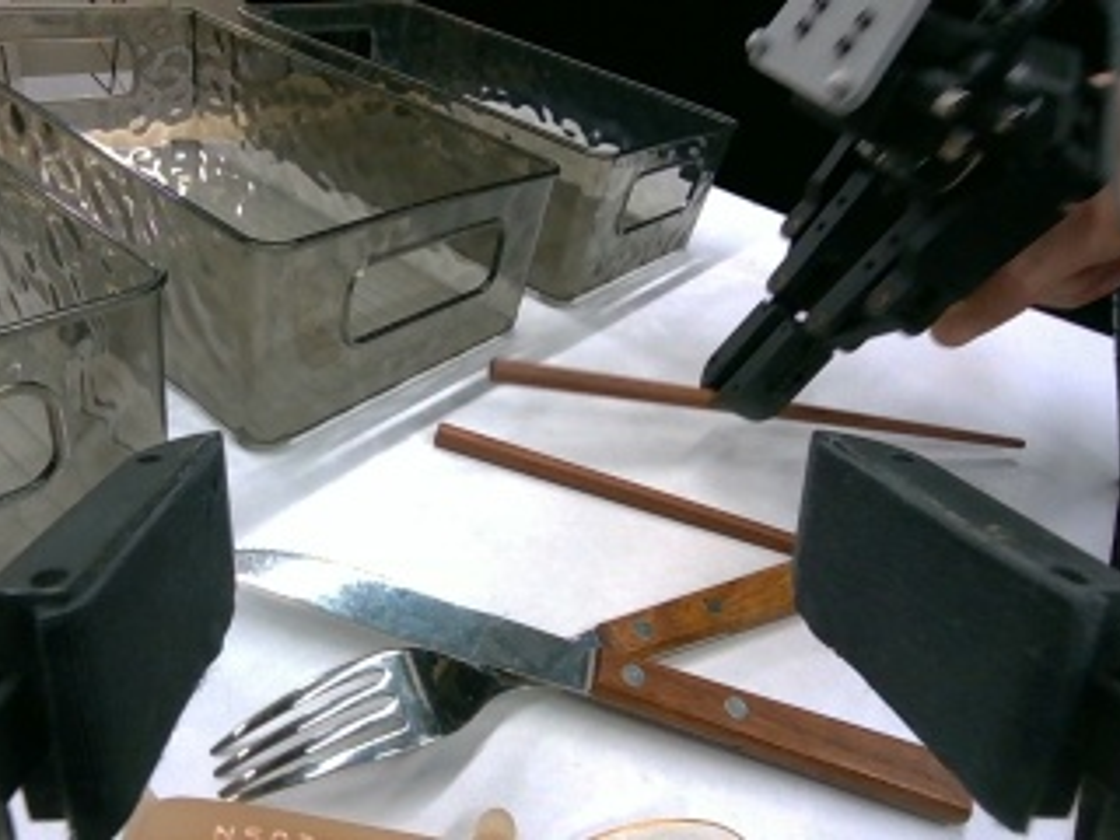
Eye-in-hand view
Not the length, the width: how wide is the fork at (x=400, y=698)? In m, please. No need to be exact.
0.02 metres
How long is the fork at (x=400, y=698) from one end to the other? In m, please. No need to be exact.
0.07 metres
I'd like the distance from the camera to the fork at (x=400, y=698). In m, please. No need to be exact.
0.17 metres
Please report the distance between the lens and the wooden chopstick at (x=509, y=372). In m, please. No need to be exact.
0.30 metres
